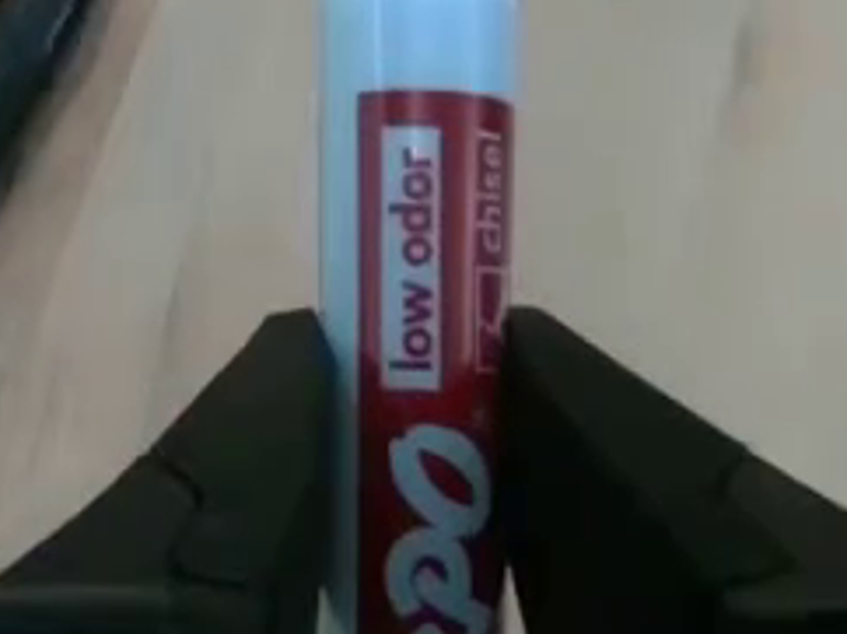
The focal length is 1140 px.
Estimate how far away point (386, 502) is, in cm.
8.5
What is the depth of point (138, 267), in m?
0.158
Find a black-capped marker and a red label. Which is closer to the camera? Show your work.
Black-capped marker: at (29, 26), depth: about 15.3 cm
Red label: at (432, 131), depth: about 8.7 cm
Depths: 8.7 < 15.3
Closer to the camera: red label
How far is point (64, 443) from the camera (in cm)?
15.2
